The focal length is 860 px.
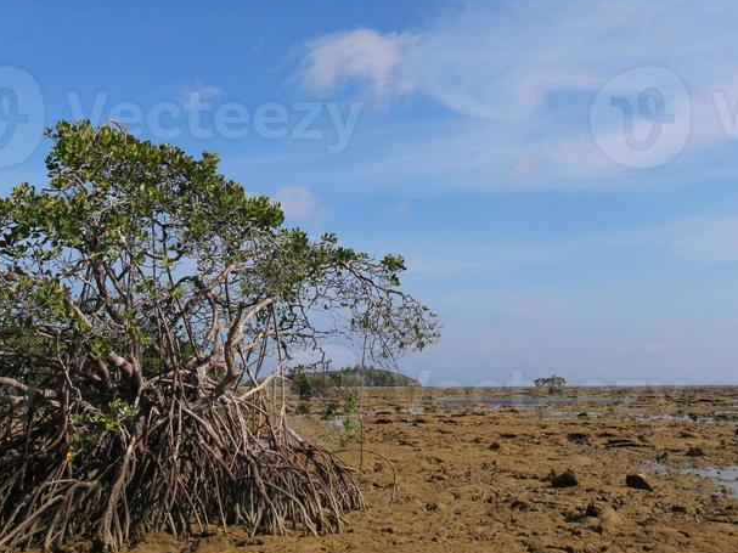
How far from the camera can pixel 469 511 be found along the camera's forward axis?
11584mm

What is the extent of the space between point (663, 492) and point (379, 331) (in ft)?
16.6

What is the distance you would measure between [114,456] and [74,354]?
47.8 inches

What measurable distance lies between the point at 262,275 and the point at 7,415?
10.2ft

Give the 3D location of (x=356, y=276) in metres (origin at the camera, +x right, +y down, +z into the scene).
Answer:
(-0.15, -0.03, 11.27)

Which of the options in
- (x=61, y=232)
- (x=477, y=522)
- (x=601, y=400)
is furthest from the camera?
(x=601, y=400)

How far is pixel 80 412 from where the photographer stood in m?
9.18

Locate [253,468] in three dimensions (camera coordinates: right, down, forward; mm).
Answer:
(-1241, 2039, 9787)

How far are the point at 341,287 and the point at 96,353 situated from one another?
138 inches

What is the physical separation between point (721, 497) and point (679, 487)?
3.02ft

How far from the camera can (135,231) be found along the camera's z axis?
9.41 m

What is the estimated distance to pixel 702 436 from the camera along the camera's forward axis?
836 inches

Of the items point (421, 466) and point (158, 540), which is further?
point (421, 466)

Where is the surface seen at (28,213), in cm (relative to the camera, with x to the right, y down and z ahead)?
(-347, -67, 890)

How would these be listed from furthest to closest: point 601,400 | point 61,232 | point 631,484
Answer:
point 601,400
point 631,484
point 61,232

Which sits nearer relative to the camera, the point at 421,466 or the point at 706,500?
the point at 706,500

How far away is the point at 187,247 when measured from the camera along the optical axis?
395 inches

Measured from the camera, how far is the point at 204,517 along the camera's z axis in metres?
9.83

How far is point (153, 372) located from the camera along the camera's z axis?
33.5ft

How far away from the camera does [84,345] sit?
9.13m

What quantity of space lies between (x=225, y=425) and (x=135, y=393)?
1.05 m

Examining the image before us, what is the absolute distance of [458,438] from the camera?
2091cm
